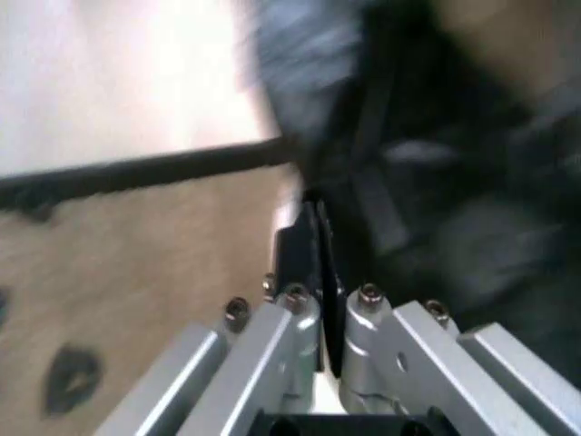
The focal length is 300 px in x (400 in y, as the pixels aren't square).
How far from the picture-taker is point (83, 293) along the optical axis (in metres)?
0.397

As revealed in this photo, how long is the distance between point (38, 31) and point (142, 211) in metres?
0.226

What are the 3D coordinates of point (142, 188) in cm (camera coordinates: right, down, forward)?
(-25.3, -4.1, 50.4)

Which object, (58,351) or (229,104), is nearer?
(58,351)

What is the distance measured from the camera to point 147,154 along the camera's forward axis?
47.5 cm

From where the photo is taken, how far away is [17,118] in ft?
1.162

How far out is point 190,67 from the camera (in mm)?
409

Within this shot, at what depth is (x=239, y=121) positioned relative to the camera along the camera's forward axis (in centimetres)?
51.3

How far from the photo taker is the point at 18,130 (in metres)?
0.363

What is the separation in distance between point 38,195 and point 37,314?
0.135m

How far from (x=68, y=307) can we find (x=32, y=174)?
0.497ft

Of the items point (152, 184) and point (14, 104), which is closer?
point (14, 104)

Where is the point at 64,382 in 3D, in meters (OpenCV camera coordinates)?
(-0.270, 0.146, 0.349)

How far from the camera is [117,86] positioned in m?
0.383

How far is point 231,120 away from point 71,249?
10.99 inches

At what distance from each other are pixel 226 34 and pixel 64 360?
0.376 metres

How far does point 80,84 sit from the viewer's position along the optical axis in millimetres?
359

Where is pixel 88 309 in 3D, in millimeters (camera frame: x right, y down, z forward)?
(-269, 90, 391)

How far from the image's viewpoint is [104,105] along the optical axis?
391 millimetres

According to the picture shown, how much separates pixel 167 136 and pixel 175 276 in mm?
168
